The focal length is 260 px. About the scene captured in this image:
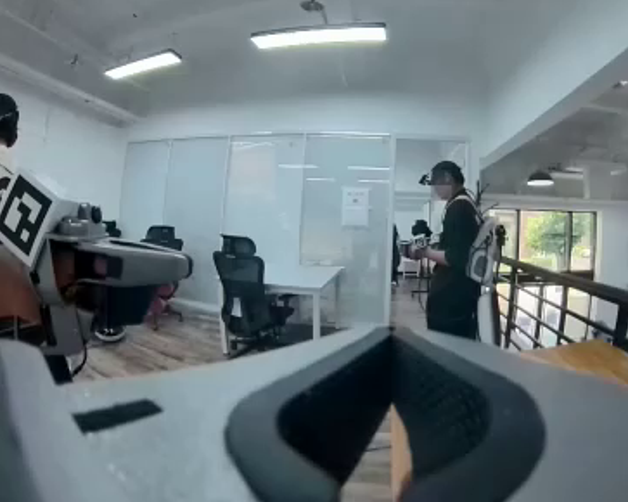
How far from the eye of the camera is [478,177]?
2.53m

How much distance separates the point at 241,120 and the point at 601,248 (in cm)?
859.2

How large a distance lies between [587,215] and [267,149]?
26.205 ft

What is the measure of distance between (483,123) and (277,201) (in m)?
2.75

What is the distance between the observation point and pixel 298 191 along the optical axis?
322.3cm

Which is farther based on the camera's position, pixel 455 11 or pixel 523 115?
pixel 455 11

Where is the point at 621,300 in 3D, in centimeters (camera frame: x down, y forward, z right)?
(32.4, 68.1, 136.1)

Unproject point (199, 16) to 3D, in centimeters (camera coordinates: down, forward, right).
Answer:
(-264.1, 243.9, -160.0)

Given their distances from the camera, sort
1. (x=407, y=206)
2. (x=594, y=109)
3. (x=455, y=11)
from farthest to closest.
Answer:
(x=407, y=206), (x=594, y=109), (x=455, y=11)

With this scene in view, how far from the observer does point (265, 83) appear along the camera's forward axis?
124.41 inches

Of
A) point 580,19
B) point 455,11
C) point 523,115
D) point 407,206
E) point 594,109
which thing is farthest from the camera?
point 407,206

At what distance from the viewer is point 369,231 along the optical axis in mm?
3030

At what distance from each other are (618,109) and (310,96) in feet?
17.34

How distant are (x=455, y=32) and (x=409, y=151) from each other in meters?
1.56

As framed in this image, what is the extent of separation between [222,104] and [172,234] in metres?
1.85

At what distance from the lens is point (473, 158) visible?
2519mm

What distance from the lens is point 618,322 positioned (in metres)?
0.71

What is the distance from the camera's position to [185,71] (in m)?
3.53

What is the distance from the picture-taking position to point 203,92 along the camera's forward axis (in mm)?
3454

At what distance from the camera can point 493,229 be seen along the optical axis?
1.22m

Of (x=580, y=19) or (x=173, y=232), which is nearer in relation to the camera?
(x=580, y=19)

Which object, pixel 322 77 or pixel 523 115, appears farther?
pixel 322 77

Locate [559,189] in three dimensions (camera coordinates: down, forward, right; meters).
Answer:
(-1.202, 4.023, 5.411)
